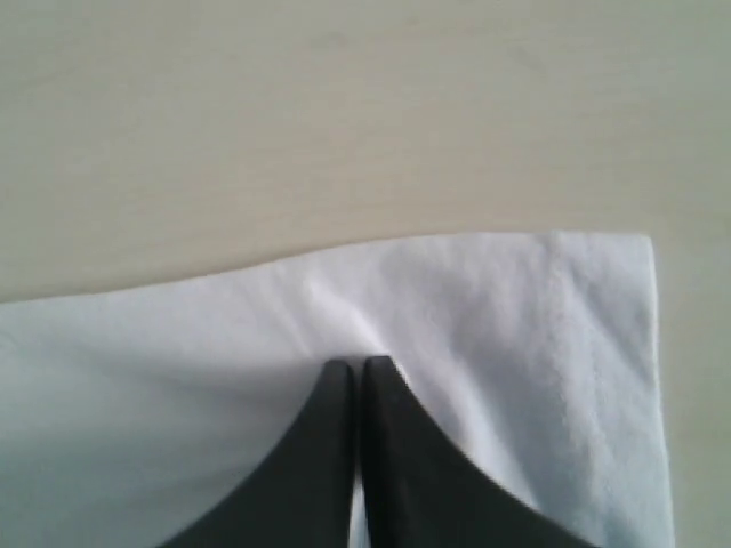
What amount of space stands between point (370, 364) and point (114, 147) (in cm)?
8.2

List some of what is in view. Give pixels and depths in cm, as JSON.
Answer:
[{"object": "sleeve", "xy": [457, 309], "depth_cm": 12.3}]

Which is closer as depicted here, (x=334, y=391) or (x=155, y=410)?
(x=334, y=391)

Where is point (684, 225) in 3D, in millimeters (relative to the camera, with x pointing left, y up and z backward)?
(-69, 5, -123)

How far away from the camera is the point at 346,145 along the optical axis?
131 mm

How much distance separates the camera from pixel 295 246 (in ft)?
0.43

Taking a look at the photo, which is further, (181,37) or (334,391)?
(181,37)

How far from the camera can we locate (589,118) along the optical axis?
12.6cm

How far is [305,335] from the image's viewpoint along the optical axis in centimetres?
12.3

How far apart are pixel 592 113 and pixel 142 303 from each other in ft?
0.36

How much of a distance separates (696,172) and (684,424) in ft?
0.18

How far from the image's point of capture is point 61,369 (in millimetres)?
129

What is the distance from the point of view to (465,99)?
0.425 feet

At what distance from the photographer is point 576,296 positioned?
4.81 inches

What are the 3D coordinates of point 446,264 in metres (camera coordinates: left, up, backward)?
(-0.018, -0.003, -0.124)

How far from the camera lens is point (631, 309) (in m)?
0.12

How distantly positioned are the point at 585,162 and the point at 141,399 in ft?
0.37
